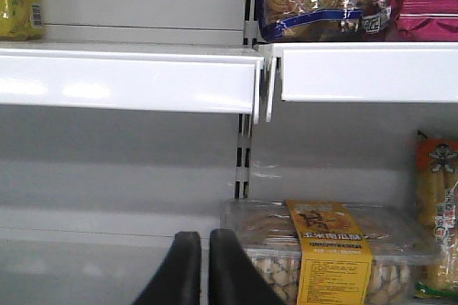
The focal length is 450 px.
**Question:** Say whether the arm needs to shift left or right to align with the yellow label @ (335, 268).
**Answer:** Hmm, right.

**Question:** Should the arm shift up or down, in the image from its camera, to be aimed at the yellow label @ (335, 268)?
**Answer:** Down, as the camera sees it.

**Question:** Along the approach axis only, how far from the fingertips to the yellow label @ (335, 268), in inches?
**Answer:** Approx. 11.9 inches.

